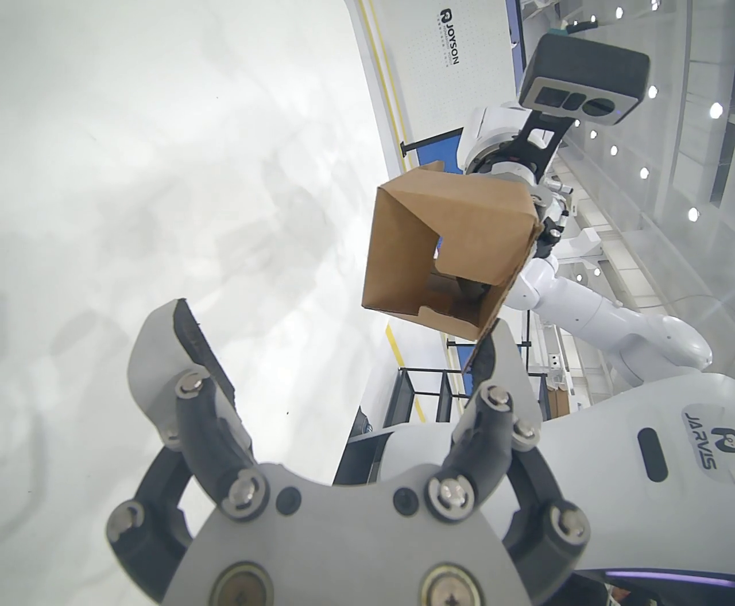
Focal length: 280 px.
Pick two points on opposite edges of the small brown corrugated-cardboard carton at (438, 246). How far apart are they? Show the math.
Actual span ≈ 8.0 cm
Opposite edges: (372, 229), (521, 268)
Apparent span = √((521 − 372)² + (268 − 229)²) = 154 px
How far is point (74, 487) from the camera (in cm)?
14.0
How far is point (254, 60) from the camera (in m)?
0.28
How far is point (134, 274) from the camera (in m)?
0.18
